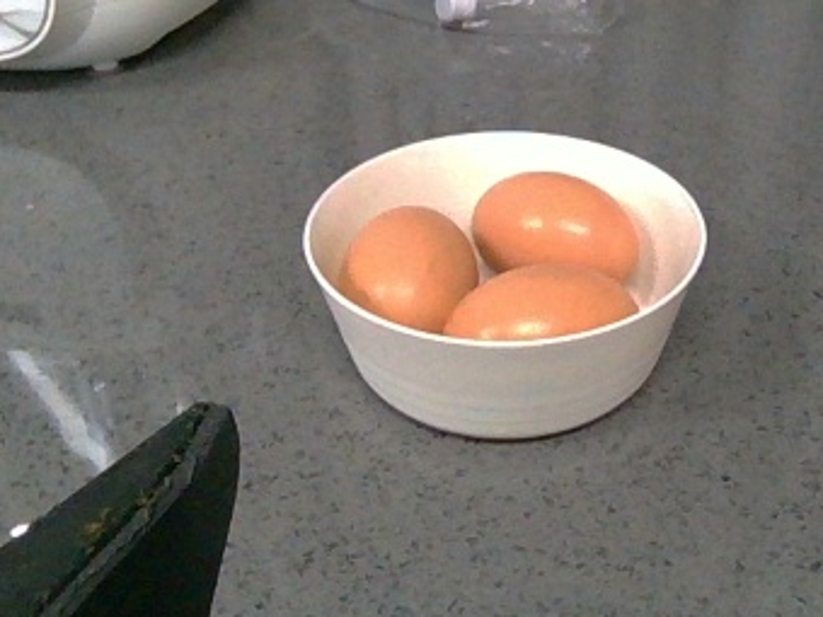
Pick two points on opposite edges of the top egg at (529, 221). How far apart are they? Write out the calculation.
Actual size ~ 5.3 cm
Edge pixels: (472, 217), (634, 229)
Size in pixels = sqrt((634 - 472)**2 + (229 - 217)**2) = 162 px
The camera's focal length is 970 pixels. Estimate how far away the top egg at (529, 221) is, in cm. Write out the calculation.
Distance = focal length * actual size / size in pixels = 970 * 5.3 / 162 = 31.7 cm
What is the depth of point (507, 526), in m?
0.248
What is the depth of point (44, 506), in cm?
25.2
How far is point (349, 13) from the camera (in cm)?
58.5
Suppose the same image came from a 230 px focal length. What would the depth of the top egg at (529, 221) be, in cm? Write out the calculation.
Distance = focal length * actual size / size in pixels = 230 * 5.3 / 162 = 7.5 cm
